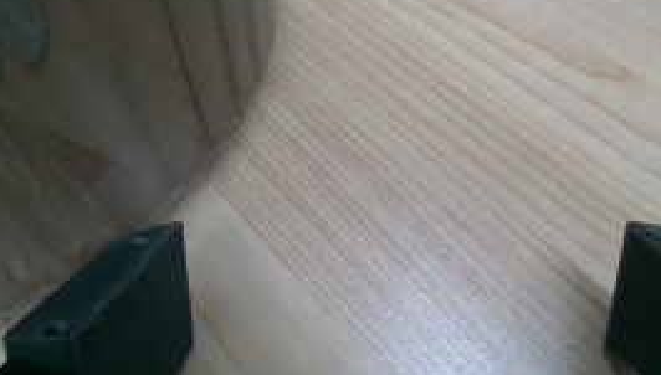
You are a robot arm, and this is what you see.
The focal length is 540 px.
depth from camera for the spot at pixel (209, 55)
10.6 centimeters
depth from camera for the spot at pixel (652, 36)
13.8 centimeters
depth from camera for the spot at pixel (103, 227)
10.5 centimeters
depth from camera for the spot at pixel (448, 204)
11.4 centimeters
